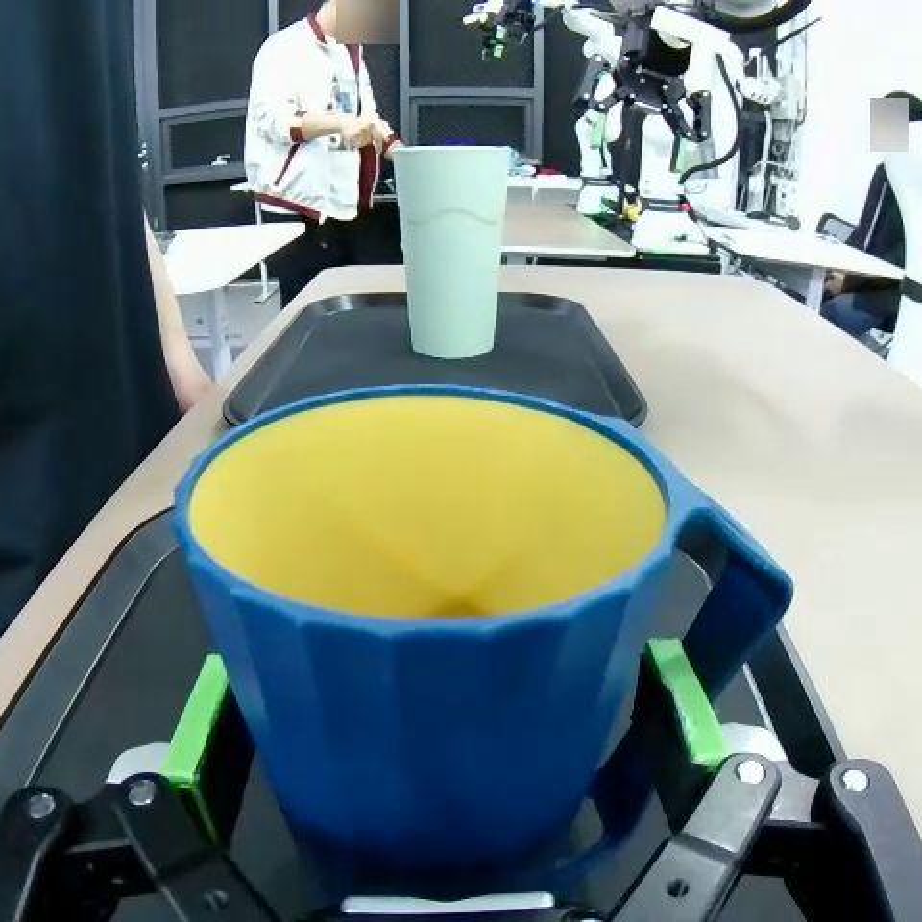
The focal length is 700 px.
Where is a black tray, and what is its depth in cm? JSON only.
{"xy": [350, 340], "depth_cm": 56.5}
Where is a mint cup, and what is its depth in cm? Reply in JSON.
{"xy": [452, 187], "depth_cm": 46.4}
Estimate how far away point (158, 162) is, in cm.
470.1
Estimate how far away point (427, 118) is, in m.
4.57
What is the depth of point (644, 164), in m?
1.80
